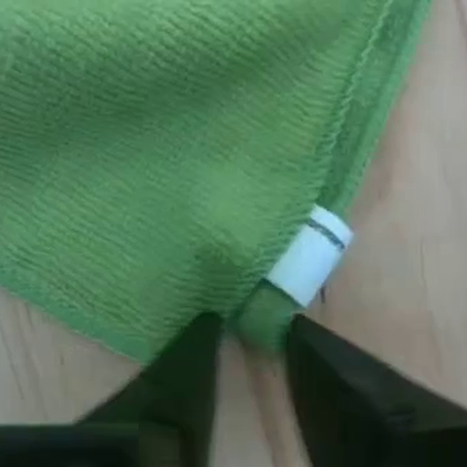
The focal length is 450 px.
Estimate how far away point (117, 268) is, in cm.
10.5
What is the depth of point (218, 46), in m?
0.098
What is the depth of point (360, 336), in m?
0.109
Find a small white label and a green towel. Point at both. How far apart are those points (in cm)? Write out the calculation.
Small white label: at (298, 275), depth ≈ 10.3 cm
Green towel: at (99, 144), depth ≈ 10.6 cm
Difference in the image plane ≈ 5.6 cm
Depth difference = 10.6 - 10.3 = 0.3 cm
Straight-line distance = √(difference in the image plane² + depth difference²) = √(5.6² + 0.3²) = 5.6 cm
